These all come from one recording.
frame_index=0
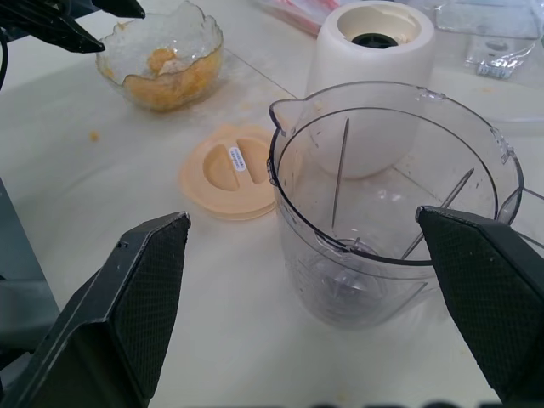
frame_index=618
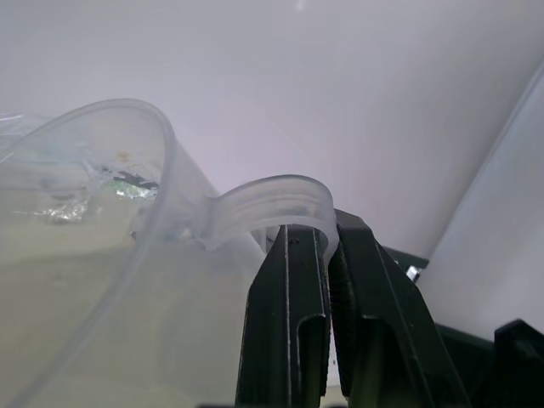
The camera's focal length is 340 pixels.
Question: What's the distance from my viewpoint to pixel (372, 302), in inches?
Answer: about 2.4 inches

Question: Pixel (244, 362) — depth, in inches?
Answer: about 2.2 inches

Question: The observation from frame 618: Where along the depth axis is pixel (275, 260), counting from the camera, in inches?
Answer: about 2.8 inches

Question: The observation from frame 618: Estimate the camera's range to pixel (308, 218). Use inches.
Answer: about 3.2 inches

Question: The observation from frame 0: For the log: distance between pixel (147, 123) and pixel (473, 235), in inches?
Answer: about 17.1 inches

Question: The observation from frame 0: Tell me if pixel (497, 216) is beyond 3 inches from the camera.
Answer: yes

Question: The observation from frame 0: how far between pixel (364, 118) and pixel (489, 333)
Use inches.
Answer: about 6.5 inches

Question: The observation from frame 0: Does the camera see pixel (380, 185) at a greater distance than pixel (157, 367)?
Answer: yes

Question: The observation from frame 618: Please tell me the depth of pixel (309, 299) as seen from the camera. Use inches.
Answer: about 2.4 inches

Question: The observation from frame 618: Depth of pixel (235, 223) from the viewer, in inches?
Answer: about 3.6 inches

